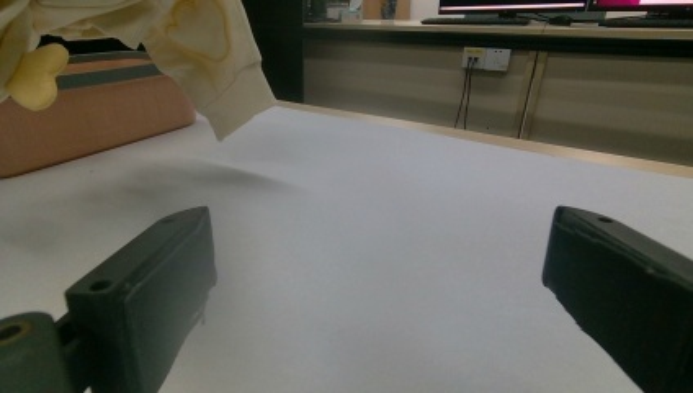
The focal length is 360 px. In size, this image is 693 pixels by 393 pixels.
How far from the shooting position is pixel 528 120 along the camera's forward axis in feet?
4.44

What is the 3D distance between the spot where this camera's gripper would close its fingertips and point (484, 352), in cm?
10.8

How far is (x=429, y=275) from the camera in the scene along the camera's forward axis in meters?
0.22

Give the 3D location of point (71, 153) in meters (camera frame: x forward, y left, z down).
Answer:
(0.382, 0.298, -0.047)

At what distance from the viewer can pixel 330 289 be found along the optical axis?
0.21 meters

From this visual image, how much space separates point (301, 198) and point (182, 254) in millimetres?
237

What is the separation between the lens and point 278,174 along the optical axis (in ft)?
1.16

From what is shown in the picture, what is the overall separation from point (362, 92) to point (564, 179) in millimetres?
1435

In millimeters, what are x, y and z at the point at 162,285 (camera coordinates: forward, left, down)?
(64, 33, 16)

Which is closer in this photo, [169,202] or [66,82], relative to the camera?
[169,202]

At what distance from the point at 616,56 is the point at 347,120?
1132mm

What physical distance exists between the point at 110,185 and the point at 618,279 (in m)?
0.38

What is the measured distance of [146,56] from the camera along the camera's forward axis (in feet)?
1.79

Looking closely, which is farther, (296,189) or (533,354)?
(296,189)

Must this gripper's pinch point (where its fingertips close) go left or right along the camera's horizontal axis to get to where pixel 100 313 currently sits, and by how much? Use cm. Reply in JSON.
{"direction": "left", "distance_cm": 4.6}

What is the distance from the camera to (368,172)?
35.3cm

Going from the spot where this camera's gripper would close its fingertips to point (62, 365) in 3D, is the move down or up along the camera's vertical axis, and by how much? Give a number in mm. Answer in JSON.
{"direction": "down", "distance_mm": 17}

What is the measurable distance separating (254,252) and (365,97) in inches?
60.41

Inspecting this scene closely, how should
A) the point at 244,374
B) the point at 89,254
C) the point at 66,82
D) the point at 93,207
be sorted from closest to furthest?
the point at 244,374 → the point at 89,254 → the point at 93,207 → the point at 66,82

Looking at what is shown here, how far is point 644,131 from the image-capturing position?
118.2cm

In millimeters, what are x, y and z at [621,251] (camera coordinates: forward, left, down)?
(71, -55, 11)

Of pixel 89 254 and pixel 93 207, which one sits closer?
pixel 89 254

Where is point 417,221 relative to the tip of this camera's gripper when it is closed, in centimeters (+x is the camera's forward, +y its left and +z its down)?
(16.2, -4.6, 1.3)

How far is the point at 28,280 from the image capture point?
0.22 metres

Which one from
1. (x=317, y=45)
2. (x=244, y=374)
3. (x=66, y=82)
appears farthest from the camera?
(x=317, y=45)

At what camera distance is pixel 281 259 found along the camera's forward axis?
237 millimetres

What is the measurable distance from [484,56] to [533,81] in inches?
7.83
